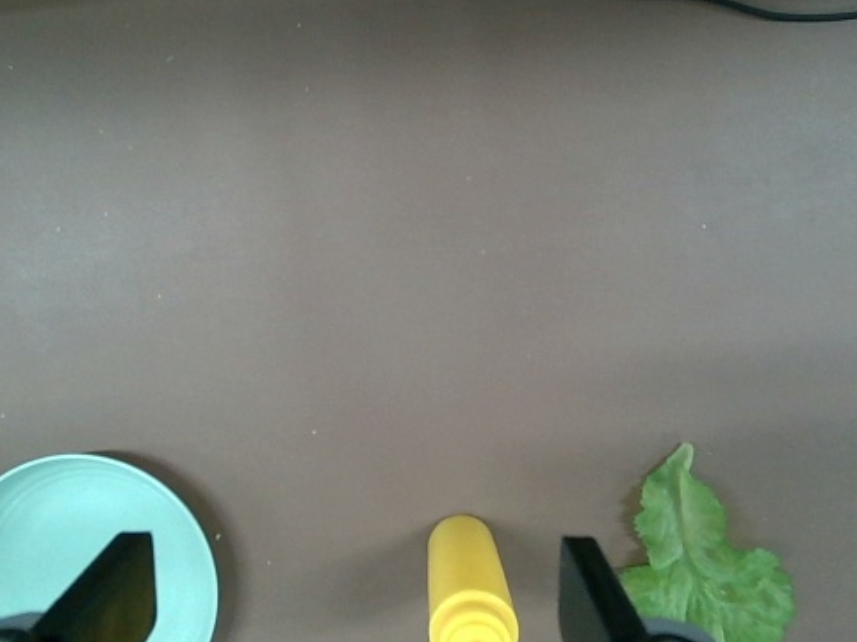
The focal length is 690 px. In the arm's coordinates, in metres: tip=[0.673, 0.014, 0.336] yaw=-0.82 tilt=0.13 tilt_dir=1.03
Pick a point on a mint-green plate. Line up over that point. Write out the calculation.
Mint-green plate: pixel (41, 521)
Going straight down, the gripper lands at: (407, 388)
Error right in the image: about -0.270 m
Error up in the image: about -0.096 m
Image right, in the arm's axes = (cos(yaw), sin(yaw)) = (cos(-0.82), sin(-0.82)) = (0.682, -0.731)
Image up, in the arm's axes = (-sin(yaw), cos(yaw)) = (0.731, 0.682)
Move = error right * image right + error up * image up = -0.270 * (0.682, -0.731) + (-0.096) * (0.731, 0.682) = (-0.254, 0.132) m
Target = tip + move = (0.673, 0.014) + (-0.254, 0.132) = (0.419, 0.146) m
Length of the move = sqrt((-0.254)^2 + 0.132^2) = 0.286 m
Lined up before the move (within 0.02 m)? 0.286 >= 0.02, so no
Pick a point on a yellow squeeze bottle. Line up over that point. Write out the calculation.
Yellow squeeze bottle: pixel (473, 628)
Going straight down, the gripper lands at: (407, 388)
Error right in the image: about 0.037 m
Error up in the image: about -0.107 m
Image right, in the arm's axes = (cos(yaw), sin(yaw)) = (cos(-0.82), sin(-0.82)) = (0.682, -0.731)
Image up, in the arm's axes = (-sin(yaw), cos(yaw)) = (0.731, 0.682)
Move = error right * image right + error up * image up = 0.037 * (0.682, -0.731) + (-0.107) * (0.731, 0.682) = (-0.053, -0.100) m
Target = tip + move = (0.673, 0.014) + (-0.053, -0.100) = (0.620, -0.086) m
Length of the move = sqrt((-0.053)^2 + (-0.100)^2) = 0.113 m
Lined up before the move (within 0.02 m)? 0.113 >= 0.02, so no
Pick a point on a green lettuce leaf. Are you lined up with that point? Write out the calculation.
Green lettuce leaf: pixel (711, 584)
Going straight down, the gripper lands at: (407, 388)
Error right in the image: about 0.214 m
Error up in the image: about -0.140 m
Image right, in the arm's axes = (cos(yaw), sin(yaw)) = (cos(-0.82), sin(-0.82)) = (0.682, -0.731)
Image up, in the arm's axes = (-sin(yaw), cos(yaw)) = (0.731, 0.682)
Move = error right * image right + error up * image up = 0.214 * (0.682, -0.731) + (-0.140) * (0.731, 0.682) = (0.044, -0.252) m
Target = tip + move = (0.673, 0.014) + (0.044, -0.252) = (0.717, -0.238) m
Length of the move = sqrt(0.044^2 + (-0.252)^2) = 0.256 m
Lined up (within 0.02 m)? 0.256 >= 0.02, so no
